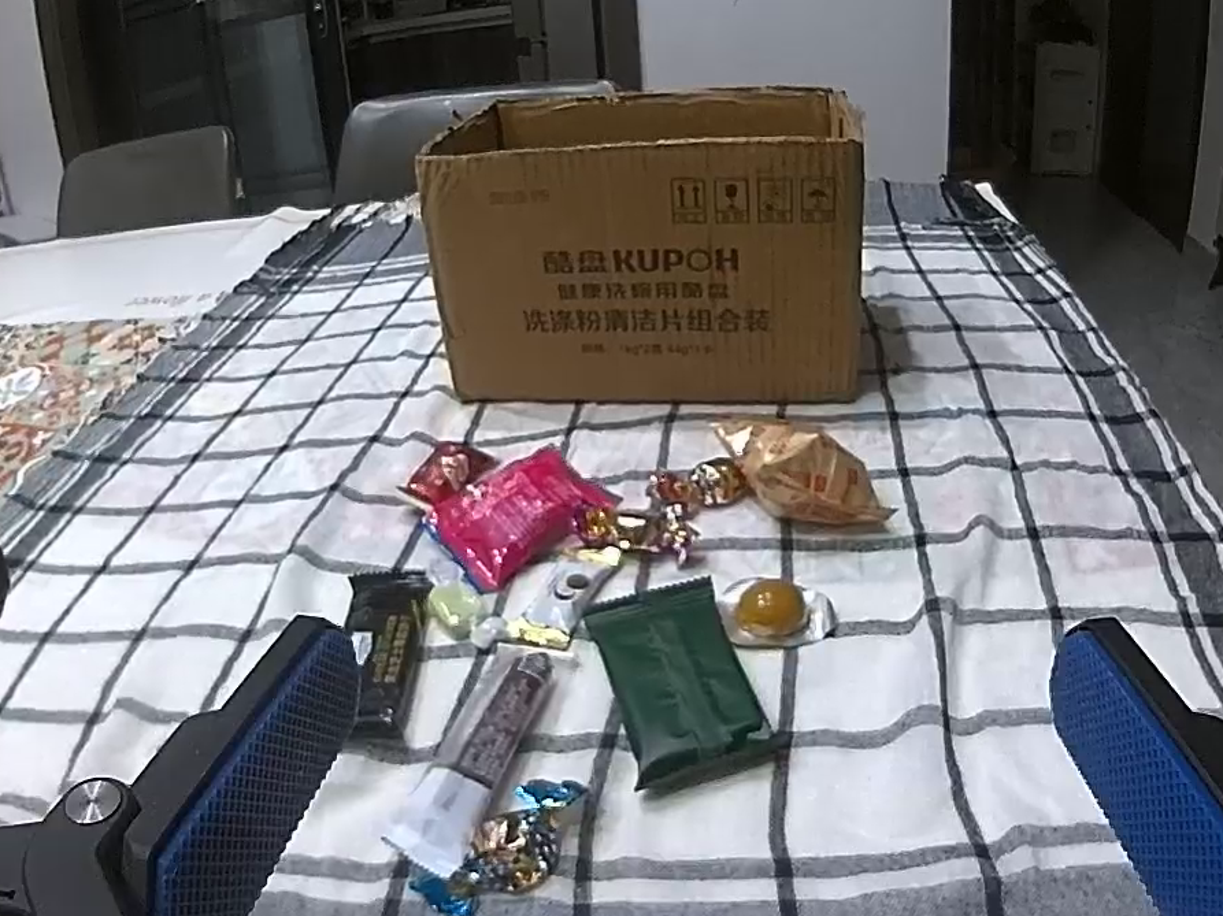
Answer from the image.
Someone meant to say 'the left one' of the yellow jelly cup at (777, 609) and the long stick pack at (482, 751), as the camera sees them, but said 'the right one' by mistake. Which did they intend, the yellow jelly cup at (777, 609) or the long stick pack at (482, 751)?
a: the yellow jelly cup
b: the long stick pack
b

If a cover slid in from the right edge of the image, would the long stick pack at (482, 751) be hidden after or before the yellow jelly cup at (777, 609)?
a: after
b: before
a

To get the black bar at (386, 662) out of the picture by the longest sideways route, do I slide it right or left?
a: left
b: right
b

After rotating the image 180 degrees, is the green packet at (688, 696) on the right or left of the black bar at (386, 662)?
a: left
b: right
a

